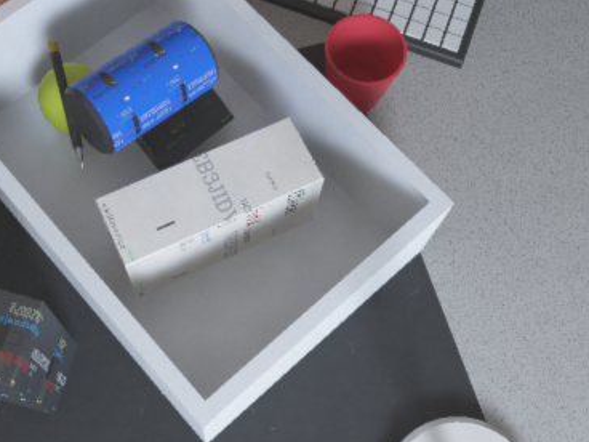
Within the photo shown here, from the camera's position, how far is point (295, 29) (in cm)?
85.0

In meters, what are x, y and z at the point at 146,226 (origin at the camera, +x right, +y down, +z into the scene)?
(-0.118, 0.004, 0.658)

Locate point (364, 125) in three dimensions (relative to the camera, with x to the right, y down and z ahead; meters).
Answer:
(0.056, -0.078, 0.683)

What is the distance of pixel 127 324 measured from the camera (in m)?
0.61

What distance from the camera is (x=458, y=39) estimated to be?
2.760 feet

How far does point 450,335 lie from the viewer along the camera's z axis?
75.3 cm

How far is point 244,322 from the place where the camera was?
0.74 meters

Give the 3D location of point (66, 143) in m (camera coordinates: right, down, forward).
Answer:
(-0.217, -0.074, 0.783)

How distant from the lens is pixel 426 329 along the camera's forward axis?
75.3cm

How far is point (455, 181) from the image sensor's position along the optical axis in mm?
806

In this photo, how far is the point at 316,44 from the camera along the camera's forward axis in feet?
2.78

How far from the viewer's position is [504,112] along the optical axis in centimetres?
83.6
